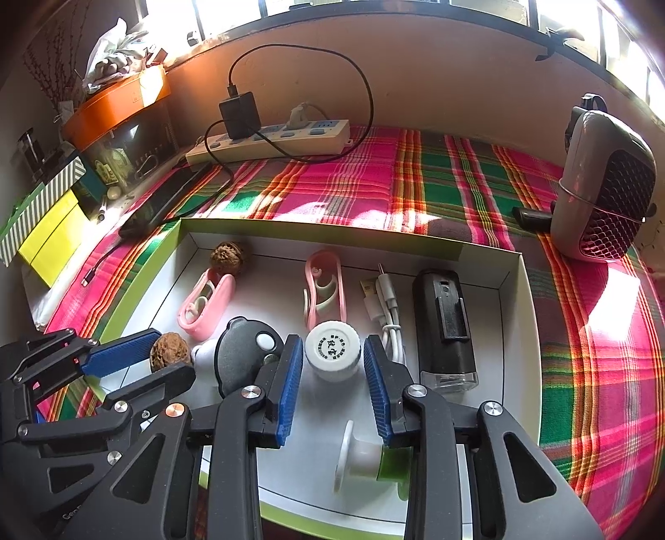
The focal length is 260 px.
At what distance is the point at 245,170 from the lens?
11.59 inches

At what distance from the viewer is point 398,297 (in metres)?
0.147

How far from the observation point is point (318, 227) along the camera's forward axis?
0.479 feet

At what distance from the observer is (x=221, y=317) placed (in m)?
0.154

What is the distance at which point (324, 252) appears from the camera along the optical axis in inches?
5.98

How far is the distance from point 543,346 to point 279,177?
284mm

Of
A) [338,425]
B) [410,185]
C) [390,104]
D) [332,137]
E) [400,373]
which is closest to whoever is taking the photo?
[400,373]

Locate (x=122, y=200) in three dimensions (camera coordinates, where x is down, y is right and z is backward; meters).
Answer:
(-0.145, -0.385, -0.341)

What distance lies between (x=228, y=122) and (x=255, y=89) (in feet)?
0.376

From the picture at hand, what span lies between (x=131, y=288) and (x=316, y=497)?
16.9cm

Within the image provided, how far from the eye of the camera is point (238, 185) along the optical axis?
0.267 m

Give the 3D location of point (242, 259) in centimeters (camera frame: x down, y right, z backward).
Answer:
(-1.2, -5.8, -16.1)

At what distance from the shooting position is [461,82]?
0.246 metres

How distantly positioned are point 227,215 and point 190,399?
0.171m

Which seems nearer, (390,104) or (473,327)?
(473,327)

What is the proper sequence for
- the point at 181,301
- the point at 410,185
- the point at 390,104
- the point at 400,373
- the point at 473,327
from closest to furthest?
the point at 400,373 < the point at 473,327 < the point at 181,301 < the point at 410,185 < the point at 390,104

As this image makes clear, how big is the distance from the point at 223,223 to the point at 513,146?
16.44 inches

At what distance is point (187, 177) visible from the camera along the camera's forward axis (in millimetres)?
293

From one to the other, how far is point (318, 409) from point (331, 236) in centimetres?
9.6

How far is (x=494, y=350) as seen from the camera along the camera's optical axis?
11.9cm

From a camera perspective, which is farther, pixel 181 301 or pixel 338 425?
pixel 181 301

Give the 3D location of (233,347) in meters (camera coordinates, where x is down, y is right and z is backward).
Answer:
(0.032, -0.045, -0.110)

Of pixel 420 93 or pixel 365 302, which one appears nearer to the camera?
pixel 365 302
